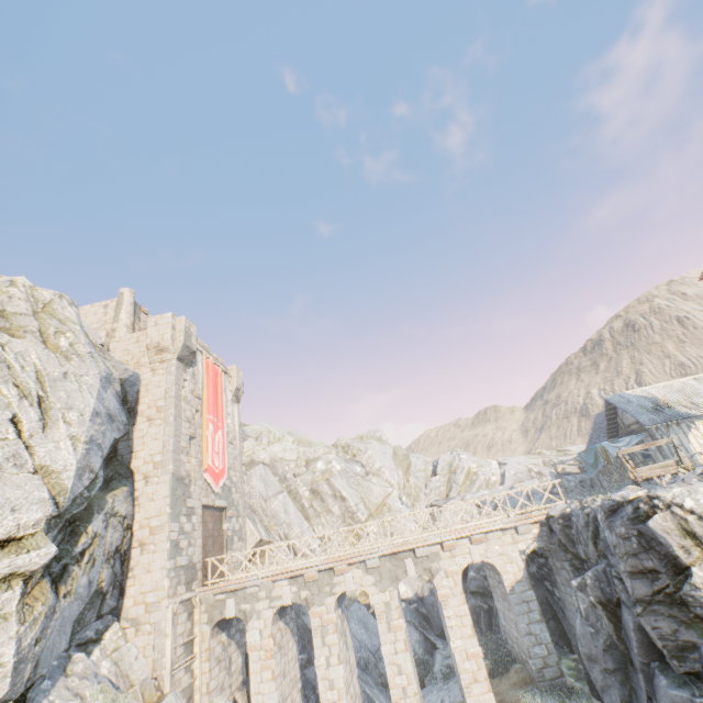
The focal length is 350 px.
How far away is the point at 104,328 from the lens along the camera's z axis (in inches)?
984

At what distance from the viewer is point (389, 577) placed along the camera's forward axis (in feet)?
54.3

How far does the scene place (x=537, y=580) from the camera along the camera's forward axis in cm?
1862

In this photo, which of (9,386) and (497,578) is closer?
(9,386)

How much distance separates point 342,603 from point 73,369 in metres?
16.9

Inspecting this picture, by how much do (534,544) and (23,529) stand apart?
19115 mm

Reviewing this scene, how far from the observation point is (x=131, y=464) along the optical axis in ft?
59.0

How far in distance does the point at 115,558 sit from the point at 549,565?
20.3 m

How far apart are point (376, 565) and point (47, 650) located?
39.4 ft

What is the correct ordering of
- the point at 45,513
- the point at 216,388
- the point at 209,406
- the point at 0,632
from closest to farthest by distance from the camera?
the point at 0,632 < the point at 45,513 < the point at 209,406 < the point at 216,388

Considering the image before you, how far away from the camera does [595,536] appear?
1271 centimetres

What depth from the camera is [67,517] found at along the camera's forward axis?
11.5 metres

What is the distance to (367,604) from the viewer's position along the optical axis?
91.9 ft

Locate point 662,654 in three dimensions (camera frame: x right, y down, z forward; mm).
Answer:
(8977, 8724, 10133)

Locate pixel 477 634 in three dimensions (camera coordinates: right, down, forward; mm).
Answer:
(8666, 19489, 24219)

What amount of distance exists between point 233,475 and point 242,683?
10.9 meters

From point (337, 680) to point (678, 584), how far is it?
13.6 metres

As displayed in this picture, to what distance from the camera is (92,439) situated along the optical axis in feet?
42.1

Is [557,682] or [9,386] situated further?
[557,682]

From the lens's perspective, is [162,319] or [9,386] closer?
[9,386]

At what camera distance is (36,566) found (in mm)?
9219

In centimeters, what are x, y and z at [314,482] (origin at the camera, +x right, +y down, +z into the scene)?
(-367, 1311, 3509)

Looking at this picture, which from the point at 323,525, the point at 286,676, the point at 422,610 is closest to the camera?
the point at 286,676
